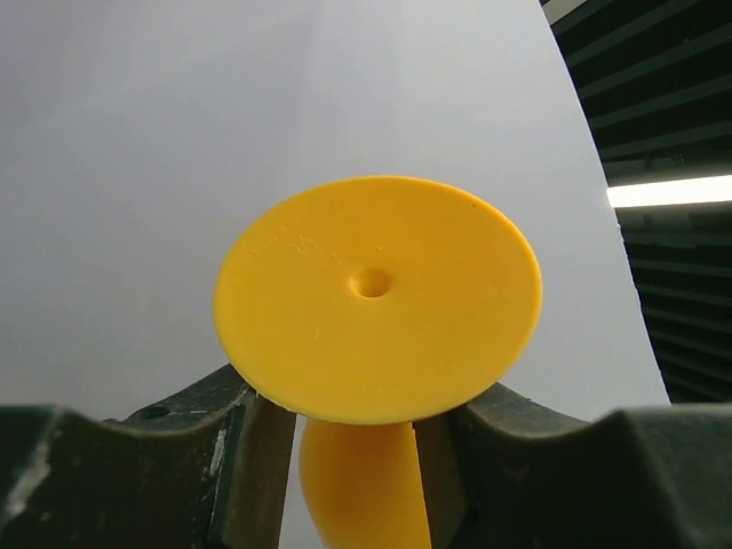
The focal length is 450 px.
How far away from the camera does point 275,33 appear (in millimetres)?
503

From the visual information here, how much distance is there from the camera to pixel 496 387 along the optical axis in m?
0.09

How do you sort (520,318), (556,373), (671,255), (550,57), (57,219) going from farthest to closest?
(671,255)
(556,373)
(550,57)
(57,219)
(520,318)

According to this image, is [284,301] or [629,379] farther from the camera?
[629,379]

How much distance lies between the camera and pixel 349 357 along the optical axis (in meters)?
0.09

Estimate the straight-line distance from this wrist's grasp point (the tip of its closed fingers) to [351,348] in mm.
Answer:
56

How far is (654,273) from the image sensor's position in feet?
9.28

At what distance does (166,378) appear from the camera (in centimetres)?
51.6

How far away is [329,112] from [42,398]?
45.8 cm

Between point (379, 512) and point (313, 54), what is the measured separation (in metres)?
0.50

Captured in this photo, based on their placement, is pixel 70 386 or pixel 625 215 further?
pixel 625 215

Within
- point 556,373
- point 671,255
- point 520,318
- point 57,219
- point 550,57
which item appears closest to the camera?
point 520,318

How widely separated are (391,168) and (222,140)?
0.643ft

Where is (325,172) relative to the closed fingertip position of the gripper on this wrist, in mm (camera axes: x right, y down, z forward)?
(-36, -141, 371)

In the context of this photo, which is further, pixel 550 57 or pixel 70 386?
pixel 550 57

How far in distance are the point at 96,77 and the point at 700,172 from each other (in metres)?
2.63

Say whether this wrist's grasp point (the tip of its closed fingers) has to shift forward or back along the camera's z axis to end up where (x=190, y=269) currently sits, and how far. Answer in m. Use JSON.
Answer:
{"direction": "forward", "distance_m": 0.357}

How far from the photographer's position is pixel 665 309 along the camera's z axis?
2.92m

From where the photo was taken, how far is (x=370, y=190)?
4.72 inches

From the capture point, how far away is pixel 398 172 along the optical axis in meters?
0.53

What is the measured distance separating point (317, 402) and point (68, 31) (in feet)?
1.87

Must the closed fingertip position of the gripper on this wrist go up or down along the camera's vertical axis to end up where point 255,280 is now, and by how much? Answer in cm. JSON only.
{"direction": "up", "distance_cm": 1.8}

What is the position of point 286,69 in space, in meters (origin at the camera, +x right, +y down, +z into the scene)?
(-0.081, -0.237, 0.507)

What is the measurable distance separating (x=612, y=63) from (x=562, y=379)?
7.254 feet

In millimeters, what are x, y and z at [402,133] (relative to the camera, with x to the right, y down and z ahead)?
(52, -171, 530)

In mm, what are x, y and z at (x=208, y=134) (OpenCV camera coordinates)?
(-166, -160, 498)

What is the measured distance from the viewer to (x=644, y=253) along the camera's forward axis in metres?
2.78
